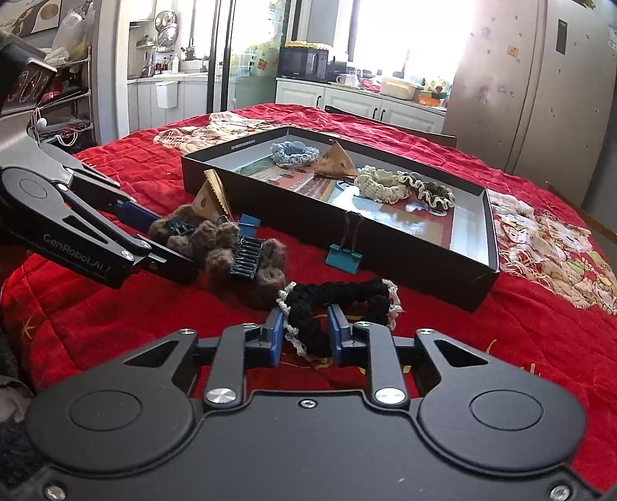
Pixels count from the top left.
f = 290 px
The spot at (142, 317) has a depth from the camera of 0.157m.
Relative to the camera, the spot at (137, 83) sits at a depth of 2.803m.
The distance from the camera to the spot at (99, 205) comes out to 0.179m.
Measured from the camera, the spot at (155, 432) is 0.040m away.
